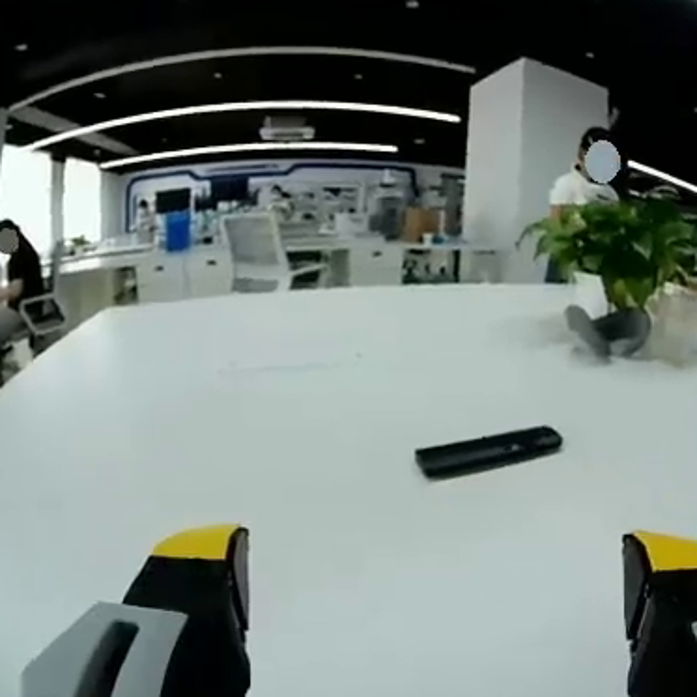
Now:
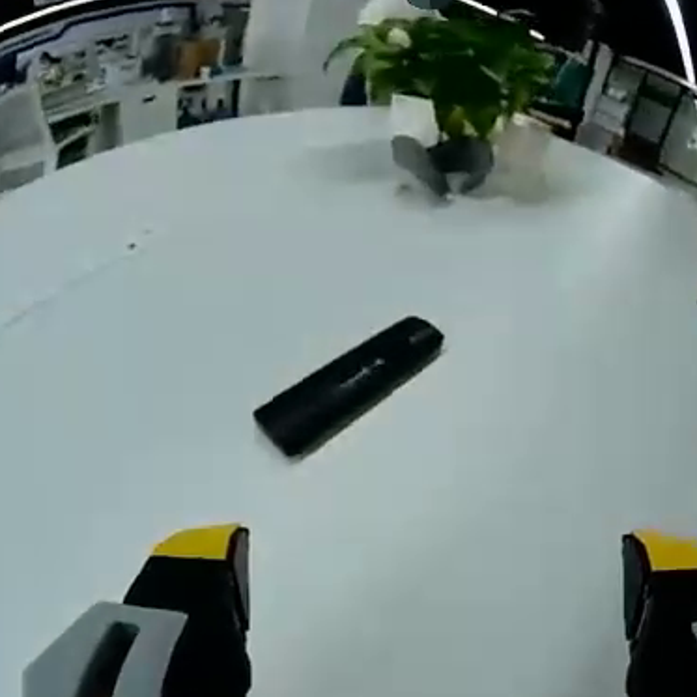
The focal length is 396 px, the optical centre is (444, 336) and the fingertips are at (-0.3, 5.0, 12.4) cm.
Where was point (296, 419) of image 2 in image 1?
[443, 459]
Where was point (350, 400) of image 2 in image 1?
[484, 460]
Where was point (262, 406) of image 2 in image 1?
[423, 448]
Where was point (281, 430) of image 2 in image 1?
[431, 464]
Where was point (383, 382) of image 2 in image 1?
[511, 456]
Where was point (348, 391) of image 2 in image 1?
[485, 454]
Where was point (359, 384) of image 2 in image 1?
[497, 454]
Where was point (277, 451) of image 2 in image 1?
[423, 475]
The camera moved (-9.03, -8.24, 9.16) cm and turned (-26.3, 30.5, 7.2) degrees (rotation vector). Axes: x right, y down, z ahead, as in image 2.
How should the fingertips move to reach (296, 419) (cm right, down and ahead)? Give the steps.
In image 1: (443, 459)
Lens distortion: small
Corrected for the turn = (443, 459) rotated by (26.3, -30.5, -7.2) degrees = (217, 287)
Disparity in y = 287 − 419 = -132 px
Pixels from centre = 287 − 336 = -49 px
Depth = (focal length × move down − pixels from centre × move ahead) ÷ disparity = (396 × (-8.24) − (-49) × 9.16) ÷ (-132) = (-3263.04 − (-448.84)) ÷ (-132) = -2814.2 ÷ (-132) = 21.3 cm
Right of the camera ≈ -8.5 cm
Down from the camera ≈ 4.8 cm
Offset = (right, down, depth) − fingertips = (-8.5, 4.8, 21.3) − (-0.3, 5.0, 12.4) = (-8.2, -0.2, 8.9) cm
Between the fingers? no
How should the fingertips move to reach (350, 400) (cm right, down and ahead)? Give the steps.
In image 1: (484, 460)
Lens distortion: small
Corrected for the turn = (484, 460) rotated by (26.3, -30.5, -7.2) degrees = (265, 281)
Disparity in y = 281 − 400 = -119 px
Pixels from centre = 281 − 336 = -55 px
Depth = (focal length × move down − pixels from centre × move ahead) ÷ disparity = (396 × (-8.24) − (-55) × 9.16) ÷ (-119) = (-3263.04 − (-503.8)) ÷ (-119) = -2759.24 ÷ (-119) = 23.2 cm
Right of the camera ≈ -5.6 cm
Down from the camera ≈ 3.9 cm
Offset = (right, down, depth) − fingertips = (-5.6, 3.9, 23.2) − (-0.3, 5.0, 12.4) = (-5.3, -1.1, 10.8) cm
Between the fingers? no
